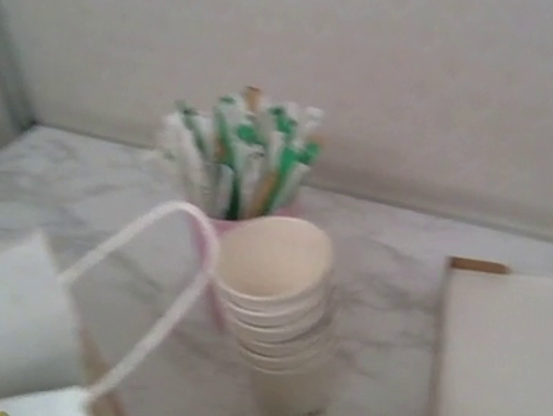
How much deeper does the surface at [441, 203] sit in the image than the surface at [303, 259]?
It's 323 mm farther away.

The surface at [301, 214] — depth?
Approximately 781 mm.

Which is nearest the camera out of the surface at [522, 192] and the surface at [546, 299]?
The nearer one is the surface at [546, 299].

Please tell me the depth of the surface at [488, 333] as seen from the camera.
About 548 mm.

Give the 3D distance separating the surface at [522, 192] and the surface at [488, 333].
Roughly 237 mm in a straight line.

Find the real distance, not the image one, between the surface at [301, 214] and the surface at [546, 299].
Looks like 317 mm.

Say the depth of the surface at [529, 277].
It's 605 mm away.

